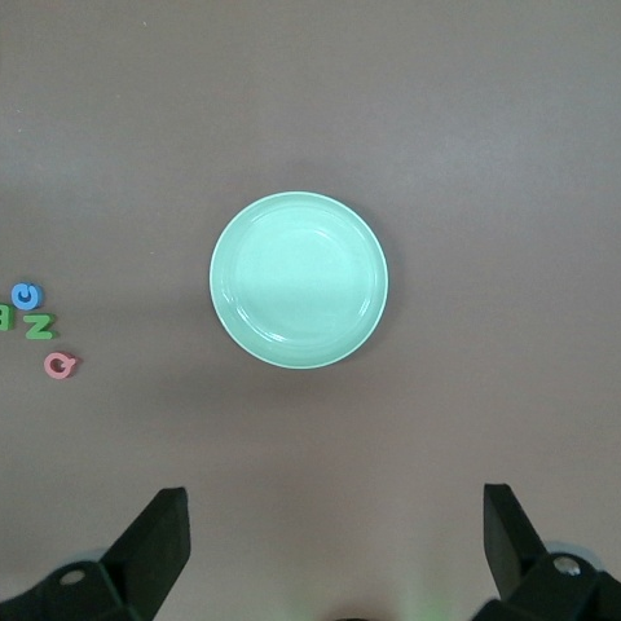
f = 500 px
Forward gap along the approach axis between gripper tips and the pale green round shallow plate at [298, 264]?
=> 42.1 centimeters
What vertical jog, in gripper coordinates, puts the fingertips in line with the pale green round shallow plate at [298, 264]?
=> up by 6.6 centimeters
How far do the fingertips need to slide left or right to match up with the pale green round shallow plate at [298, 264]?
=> left by 6.6 centimeters
